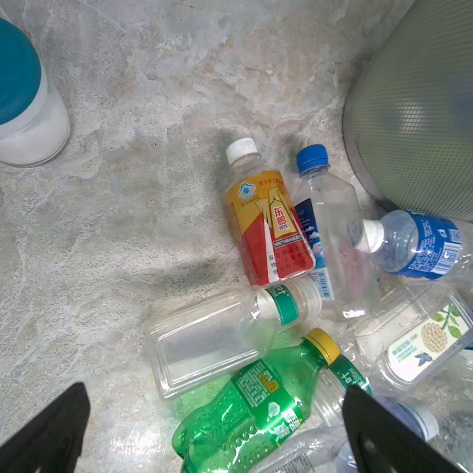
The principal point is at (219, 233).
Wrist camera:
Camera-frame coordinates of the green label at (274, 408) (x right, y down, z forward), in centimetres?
4.7, 12.0, 20.8
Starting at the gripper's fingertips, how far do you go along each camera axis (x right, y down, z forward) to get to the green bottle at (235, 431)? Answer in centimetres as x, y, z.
1.7, 8.6, 11.4
